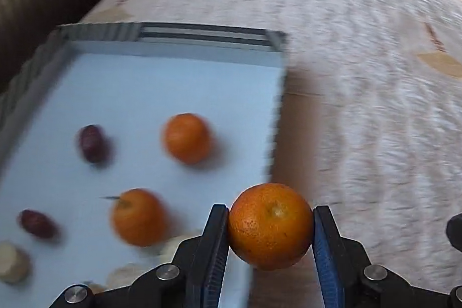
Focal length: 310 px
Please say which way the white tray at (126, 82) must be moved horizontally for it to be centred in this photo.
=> right
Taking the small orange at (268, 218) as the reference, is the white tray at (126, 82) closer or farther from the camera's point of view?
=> farther
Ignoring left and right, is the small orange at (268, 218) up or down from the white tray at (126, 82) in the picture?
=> down
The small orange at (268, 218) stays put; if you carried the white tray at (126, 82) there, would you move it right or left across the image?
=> right
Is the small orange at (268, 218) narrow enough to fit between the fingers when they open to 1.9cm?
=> no
